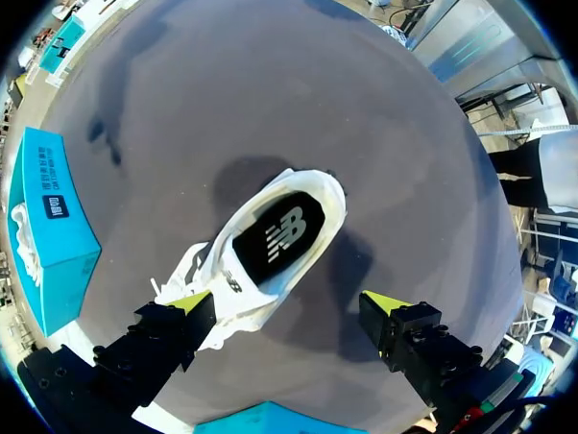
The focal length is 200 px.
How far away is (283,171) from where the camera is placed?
0.782ft

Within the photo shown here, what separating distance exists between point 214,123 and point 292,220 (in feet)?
0.543

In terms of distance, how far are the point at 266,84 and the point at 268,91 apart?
14 millimetres

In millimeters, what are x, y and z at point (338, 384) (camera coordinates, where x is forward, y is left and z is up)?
(264, -89, -300)

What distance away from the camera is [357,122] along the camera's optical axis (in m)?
0.239

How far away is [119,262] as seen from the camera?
0.796 feet

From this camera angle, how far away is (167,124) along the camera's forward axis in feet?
0.764

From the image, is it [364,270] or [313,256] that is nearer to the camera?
[313,256]

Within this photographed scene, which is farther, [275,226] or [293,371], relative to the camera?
[293,371]

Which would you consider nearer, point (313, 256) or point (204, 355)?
point (313, 256)

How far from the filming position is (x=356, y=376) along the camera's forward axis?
26.3cm

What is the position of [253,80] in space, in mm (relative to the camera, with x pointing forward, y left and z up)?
(232, 48, 190)

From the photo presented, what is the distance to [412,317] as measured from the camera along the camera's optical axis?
0.204 feet

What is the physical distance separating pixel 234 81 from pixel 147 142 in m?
0.156

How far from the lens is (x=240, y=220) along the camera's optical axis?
0.156 meters

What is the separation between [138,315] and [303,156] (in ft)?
0.751

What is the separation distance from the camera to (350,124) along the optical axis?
23.9 cm

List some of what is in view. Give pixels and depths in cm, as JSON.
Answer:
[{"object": "bench", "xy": [272, 98], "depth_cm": 23.5}, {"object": "dark insole", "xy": [276, 236], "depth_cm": 20.6}]
